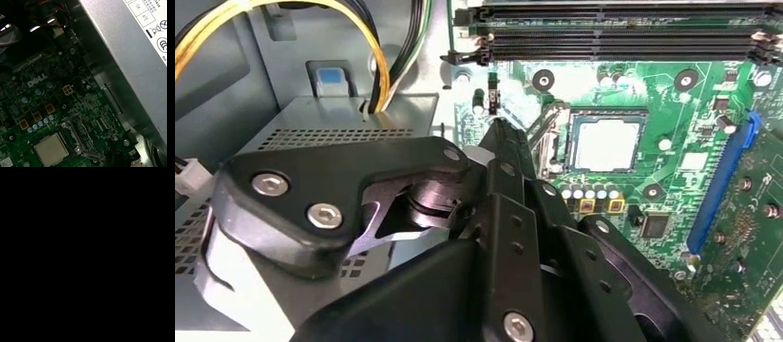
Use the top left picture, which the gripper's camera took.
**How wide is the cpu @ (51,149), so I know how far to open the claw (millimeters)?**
approx. 32 mm

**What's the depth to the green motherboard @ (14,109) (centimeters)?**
approx. 22.2 cm

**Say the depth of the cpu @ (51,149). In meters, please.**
approx. 0.211 m

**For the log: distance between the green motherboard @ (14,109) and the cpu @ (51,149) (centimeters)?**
approx. 6.8 cm

